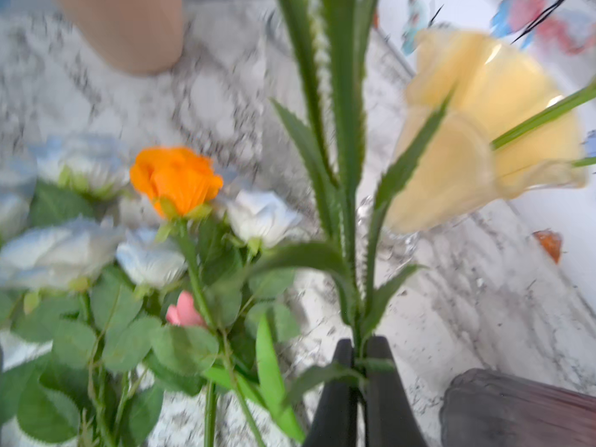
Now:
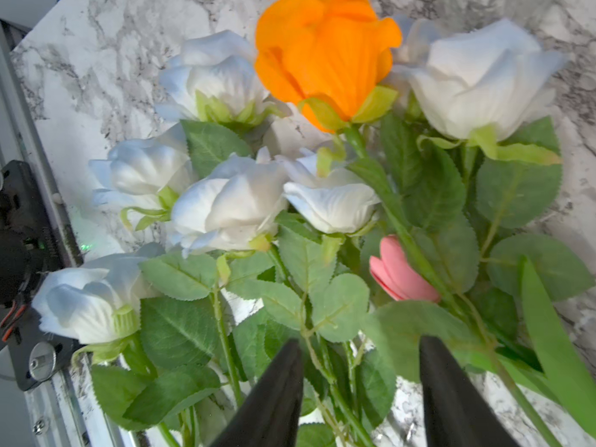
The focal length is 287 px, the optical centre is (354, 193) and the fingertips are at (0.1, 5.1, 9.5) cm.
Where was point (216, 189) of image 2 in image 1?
[57, 238]
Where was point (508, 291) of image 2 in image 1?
[253, 337]
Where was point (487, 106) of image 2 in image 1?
[259, 228]
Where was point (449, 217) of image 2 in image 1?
[229, 284]
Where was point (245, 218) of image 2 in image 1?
[75, 263]
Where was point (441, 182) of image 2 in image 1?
[231, 264]
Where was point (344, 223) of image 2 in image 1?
[156, 278]
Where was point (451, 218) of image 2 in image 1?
[230, 285]
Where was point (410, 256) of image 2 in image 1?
[197, 306]
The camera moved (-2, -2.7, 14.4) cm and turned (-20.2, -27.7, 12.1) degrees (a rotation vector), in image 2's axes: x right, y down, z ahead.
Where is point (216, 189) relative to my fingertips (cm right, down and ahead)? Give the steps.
Match in image 1: (57, 238)
Lens distortion: small
With the camera's turn undone = (57, 238) rotated by (20.2, 27.7, -12.1) degrees = (263, 169)
Parallax in x = 263 - 216 = 47 px
Pixels from centre = 263 - 354 = -91 px
Depth = (focal length × move right - pixels from centre × move ahead) / parallax = (287 × (-2) - (-91) × 14.4) / 47 = (-574 - (-1310.4)) / 47 = 736.4 / 47 = 15.7 cm
Right of the camera = (x - centre x) × depth / focal length = (216 - 354) × 15.7 / 287 = -7.5 cm
Down from the camera = (y - centre y) × depth / focal length = (189 - 193) × 15.7 / 287 = -0.2 cm
Offset = (right, down, depth) - fingertips = (-7.5, -0.2, 15.7) - (0.1, 5.1, 9.5) = (-7.6, -5.3, 6.2) cm
Would closing now pinch that exact spot? no
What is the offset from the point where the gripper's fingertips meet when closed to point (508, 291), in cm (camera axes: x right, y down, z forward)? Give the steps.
Match in image 1: (253, 337)
Lens distortion: small
With the camera's turn undone = (253, 337) rotated by (20.2, 27.7, -12.1) degrees = (417, 224)
Parallax in x = 417 - 508 = -91 px
Pixels from centre = 417 - 354 = 63 px
Depth = (focal length × move right - pixels from centre × move ahead) / parallax = (287 × (-2) - 63 × 14.4) / (-91) = (-574 - 907.2) / (-91) = -1481.2 / (-91) = 16.3 cm
Right of the camera ≈ 8.7 cm
Down from the camera ≈ 5.2 cm
Offset = (right, down, depth) - fingertips = (8.7, 5.2, 16.3) - (0.1, 5.1, 9.5) = (8.6, 0.1, 6.8) cm
Would closing now pinch that exact spot? no
